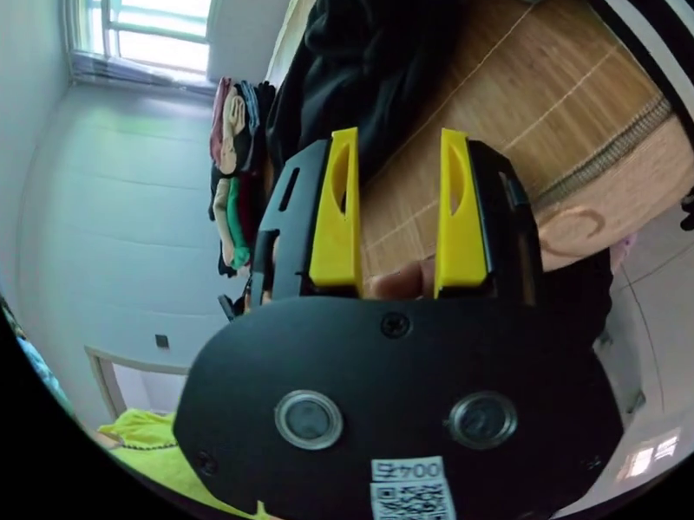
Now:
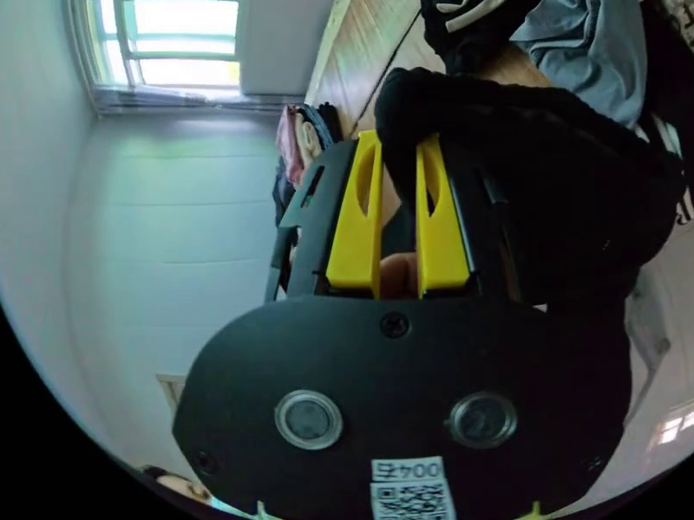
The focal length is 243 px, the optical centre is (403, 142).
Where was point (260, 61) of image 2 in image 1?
[227, 46]
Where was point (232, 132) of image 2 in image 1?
[190, 116]
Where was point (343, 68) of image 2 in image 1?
[286, 47]
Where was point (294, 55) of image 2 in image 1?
[262, 45]
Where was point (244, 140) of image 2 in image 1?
[200, 126]
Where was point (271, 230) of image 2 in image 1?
[211, 221]
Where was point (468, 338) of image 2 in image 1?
on the gripper
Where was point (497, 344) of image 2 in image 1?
on the gripper
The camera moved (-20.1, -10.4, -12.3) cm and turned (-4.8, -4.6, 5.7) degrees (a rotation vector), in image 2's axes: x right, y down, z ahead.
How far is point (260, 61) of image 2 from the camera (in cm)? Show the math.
In image 1: (227, 46)
Lens distortion: too large to triangulate
Depth by eye ≈ 190.4 cm
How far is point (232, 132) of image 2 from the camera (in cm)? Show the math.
In image 1: (190, 116)
Lens distortion: too large to triangulate
Depth by eye ≈ 210.4 cm
